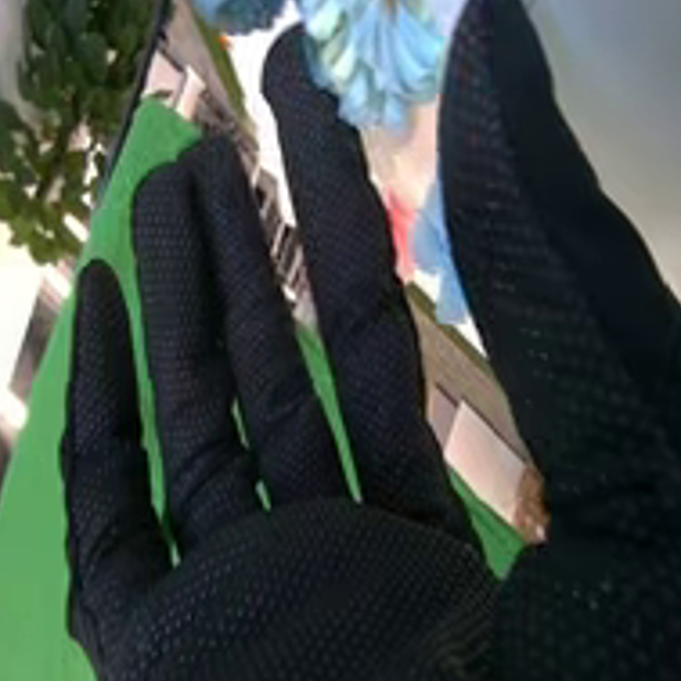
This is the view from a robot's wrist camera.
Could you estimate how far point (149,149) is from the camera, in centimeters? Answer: Somewhere near 81.5 cm.
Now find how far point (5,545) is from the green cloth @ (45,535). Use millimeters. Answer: About 91 mm.
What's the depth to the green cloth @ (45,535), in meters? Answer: Somewhere near 0.882 m.
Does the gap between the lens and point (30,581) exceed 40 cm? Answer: yes
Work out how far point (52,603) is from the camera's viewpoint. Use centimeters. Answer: I'd say 89.1 cm.
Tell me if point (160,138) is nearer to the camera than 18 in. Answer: no
